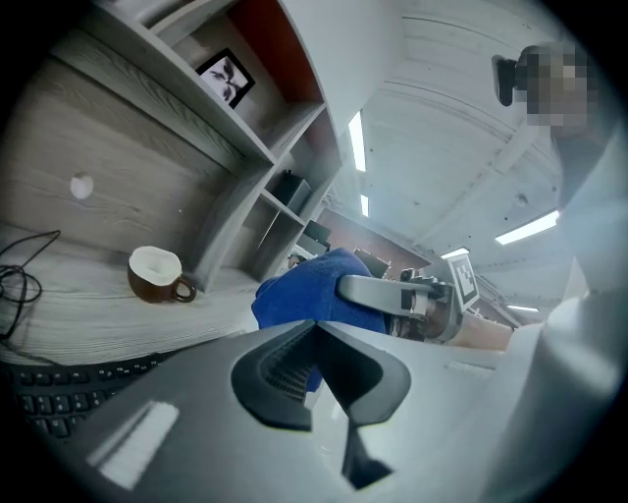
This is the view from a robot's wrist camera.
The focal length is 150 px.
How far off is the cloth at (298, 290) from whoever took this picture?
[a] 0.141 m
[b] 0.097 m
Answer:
a
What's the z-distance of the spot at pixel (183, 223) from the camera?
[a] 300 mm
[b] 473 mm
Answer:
a
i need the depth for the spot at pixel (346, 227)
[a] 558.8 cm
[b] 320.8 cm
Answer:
a
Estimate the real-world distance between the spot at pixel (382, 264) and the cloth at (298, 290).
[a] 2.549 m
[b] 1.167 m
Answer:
a
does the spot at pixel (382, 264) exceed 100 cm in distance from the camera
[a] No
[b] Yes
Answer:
b
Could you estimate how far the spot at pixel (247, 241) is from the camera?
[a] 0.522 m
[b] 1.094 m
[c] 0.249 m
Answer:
a
